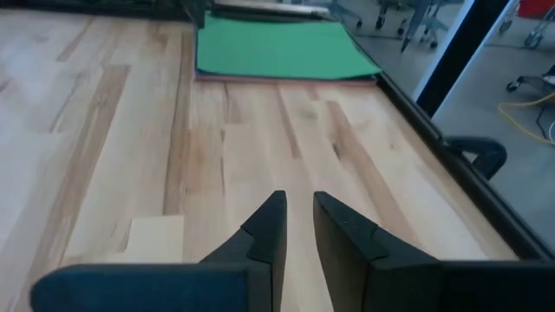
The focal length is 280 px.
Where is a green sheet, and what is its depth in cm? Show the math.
Position in the image: (276, 50)
Edge pixels: (198, 43), (360, 53)
Span in pixels = sqrt((360 - 198)**2 + (53 - 43)**2) = 162 px
Actual span ~ 29.7 cm
Depth = focal length * actual span / span in pixels = 280 * 29.7 / 162 = 51.3 cm
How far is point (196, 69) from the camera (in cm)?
42.3
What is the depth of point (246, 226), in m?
0.075
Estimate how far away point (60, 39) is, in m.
0.454
